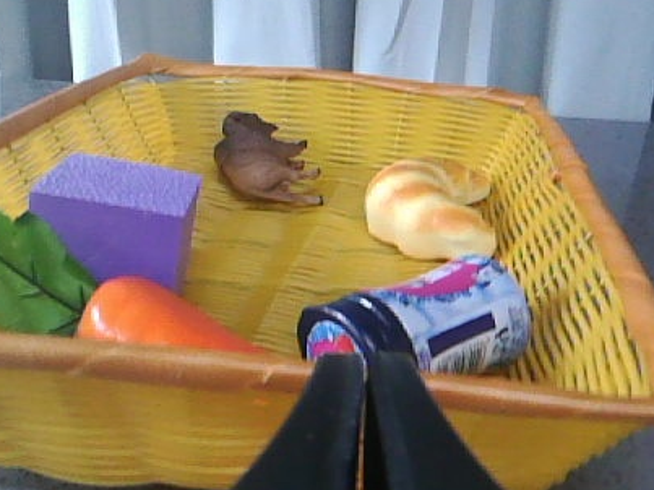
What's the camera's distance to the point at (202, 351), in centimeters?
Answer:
21.8cm
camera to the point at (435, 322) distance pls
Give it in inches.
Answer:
11.5in
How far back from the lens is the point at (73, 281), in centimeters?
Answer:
31.4cm
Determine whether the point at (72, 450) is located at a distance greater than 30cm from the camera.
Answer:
nope
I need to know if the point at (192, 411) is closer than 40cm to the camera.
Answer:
yep
